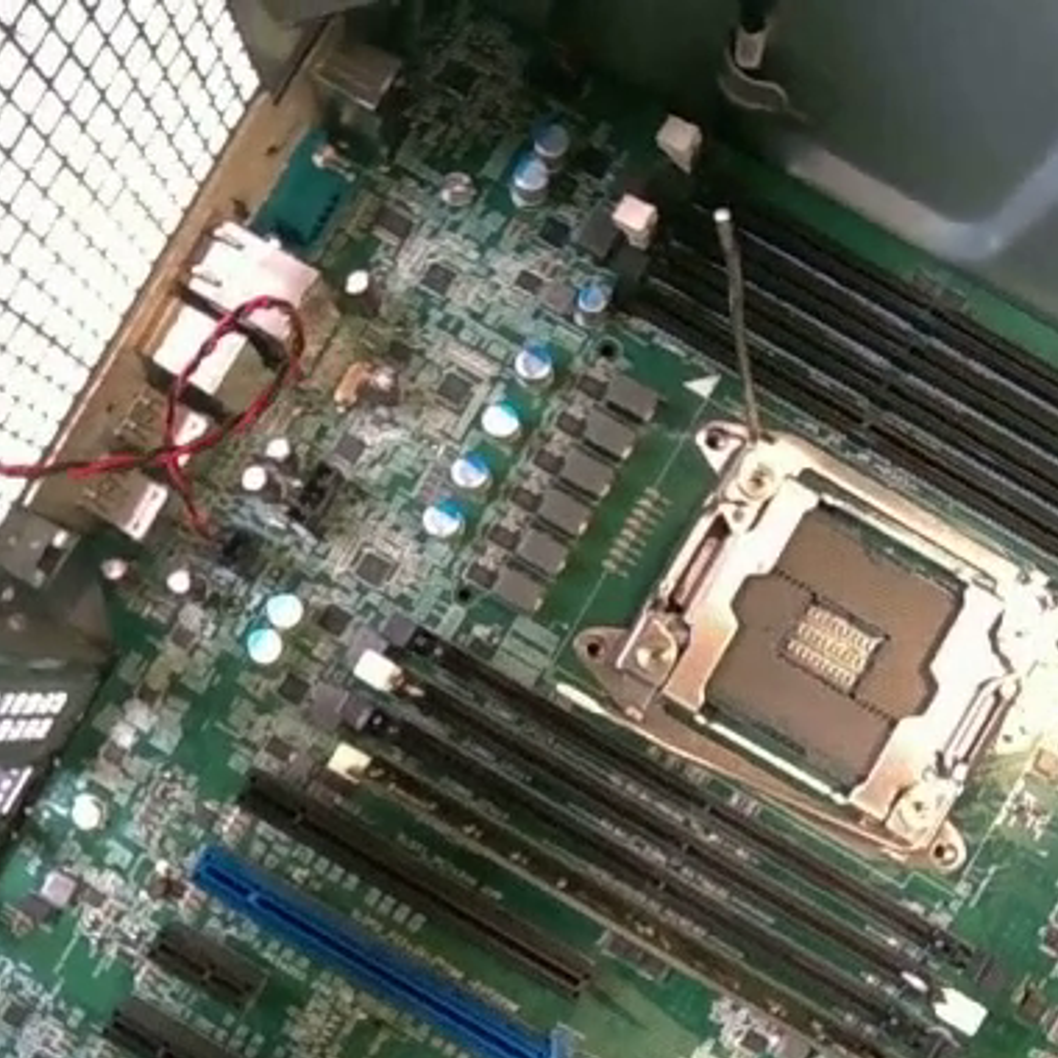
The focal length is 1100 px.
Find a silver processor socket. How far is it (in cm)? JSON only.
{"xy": [836, 638], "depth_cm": 25.5}
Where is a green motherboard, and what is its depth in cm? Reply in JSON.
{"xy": [455, 555], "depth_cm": 25.8}
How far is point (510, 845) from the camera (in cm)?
25.4
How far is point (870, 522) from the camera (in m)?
0.251
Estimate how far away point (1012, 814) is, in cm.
25.4
